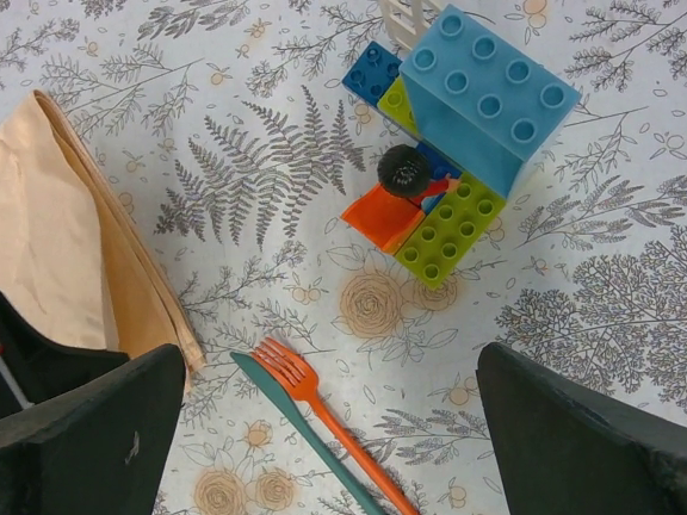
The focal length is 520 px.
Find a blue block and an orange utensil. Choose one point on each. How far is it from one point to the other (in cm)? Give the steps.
Blue block: at (371, 74), depth: about 31.8 cm
Orange utensil: at (291, 370), depth: about 33.9 cm
Difference across the image: about 19.3 cm
Depth difference = 33.9 - 31.8 = 2.1 cm
Distance = sqrt(difference across the image^2 + depth difference^2) = sqrt(19.3^2 + 2.1^2) = 19.4 cm
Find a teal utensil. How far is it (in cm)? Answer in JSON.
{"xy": [255, 372], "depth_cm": 34.7}
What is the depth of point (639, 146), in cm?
28.9
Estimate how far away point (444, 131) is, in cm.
27.9
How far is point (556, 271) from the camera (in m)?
0.301
